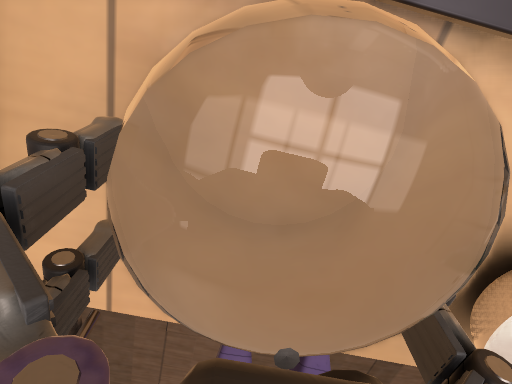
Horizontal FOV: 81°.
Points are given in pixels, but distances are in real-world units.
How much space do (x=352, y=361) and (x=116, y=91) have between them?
1.838 meters

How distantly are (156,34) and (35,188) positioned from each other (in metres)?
0.126

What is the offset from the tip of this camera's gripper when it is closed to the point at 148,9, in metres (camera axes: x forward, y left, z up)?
(0.010, 0.058, 0.114)

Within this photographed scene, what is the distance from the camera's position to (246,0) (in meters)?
0.161

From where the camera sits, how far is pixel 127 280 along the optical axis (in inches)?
10.17

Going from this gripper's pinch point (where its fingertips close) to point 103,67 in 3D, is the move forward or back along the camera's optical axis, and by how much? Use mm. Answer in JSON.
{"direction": "forward", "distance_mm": 25}

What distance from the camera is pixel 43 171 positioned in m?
0.082

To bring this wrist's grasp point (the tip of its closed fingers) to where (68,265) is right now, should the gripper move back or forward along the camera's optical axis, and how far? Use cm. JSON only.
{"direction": "back", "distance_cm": 3.1}

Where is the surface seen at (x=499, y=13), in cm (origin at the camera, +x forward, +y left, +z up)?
(13.9, -11.3, 8.2)

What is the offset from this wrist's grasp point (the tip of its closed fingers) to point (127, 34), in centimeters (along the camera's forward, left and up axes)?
(1.6, 7.2, 10.4)

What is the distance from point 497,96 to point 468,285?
0.155 metres

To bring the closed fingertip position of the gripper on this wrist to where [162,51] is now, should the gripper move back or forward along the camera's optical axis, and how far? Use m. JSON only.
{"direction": "forward", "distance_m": 0.020}

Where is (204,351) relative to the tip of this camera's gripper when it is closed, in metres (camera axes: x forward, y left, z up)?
(1.463, 0.276, -0.841)

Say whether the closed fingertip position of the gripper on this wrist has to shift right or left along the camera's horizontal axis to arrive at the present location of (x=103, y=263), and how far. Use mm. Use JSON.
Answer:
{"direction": "left", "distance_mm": 69}

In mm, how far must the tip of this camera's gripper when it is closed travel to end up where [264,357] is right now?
1715

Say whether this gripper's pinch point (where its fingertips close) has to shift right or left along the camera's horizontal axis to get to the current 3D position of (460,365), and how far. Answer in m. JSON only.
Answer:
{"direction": "right", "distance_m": 0.069}

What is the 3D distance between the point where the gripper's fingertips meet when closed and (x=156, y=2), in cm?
12.9

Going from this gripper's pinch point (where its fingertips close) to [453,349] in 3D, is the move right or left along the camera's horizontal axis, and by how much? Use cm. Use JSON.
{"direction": "right", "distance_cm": 6.4}

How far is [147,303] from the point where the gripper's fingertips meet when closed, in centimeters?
17.5

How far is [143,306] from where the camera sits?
27.3cm
